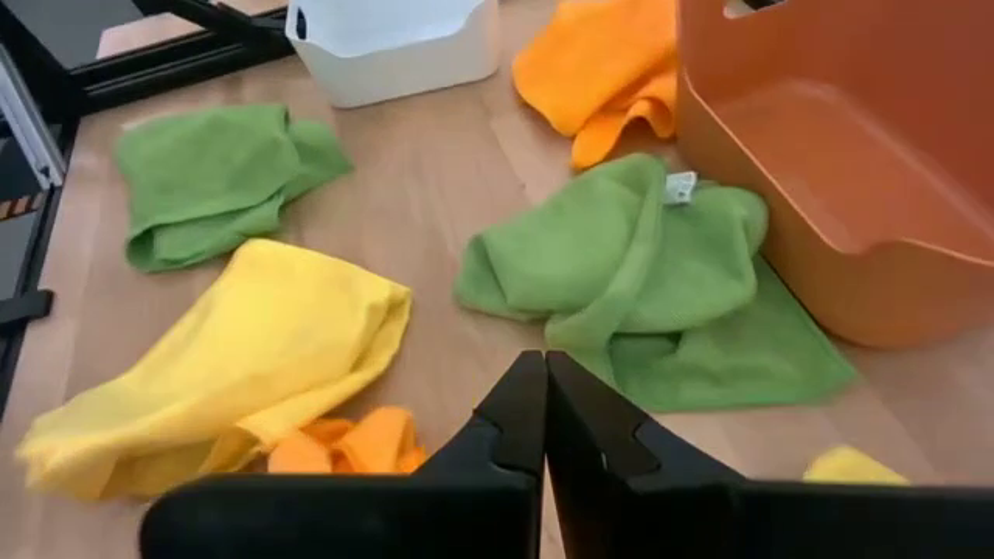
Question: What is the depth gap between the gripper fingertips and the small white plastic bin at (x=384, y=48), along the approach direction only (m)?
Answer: Approximately 0.390 m.

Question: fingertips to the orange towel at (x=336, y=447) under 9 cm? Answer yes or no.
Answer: No.

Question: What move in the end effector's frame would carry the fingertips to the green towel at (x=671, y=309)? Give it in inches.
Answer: Right by 3.4 in, then down by 2.4 in, then forward by 6.6 in.

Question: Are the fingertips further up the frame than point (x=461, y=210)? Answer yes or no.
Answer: No.

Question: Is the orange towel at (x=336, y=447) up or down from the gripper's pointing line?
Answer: Down.

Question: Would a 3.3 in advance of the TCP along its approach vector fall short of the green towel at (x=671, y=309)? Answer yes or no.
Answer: Yes.

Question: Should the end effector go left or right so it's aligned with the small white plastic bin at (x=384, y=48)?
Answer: Left.

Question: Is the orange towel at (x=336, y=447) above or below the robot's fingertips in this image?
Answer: Below.

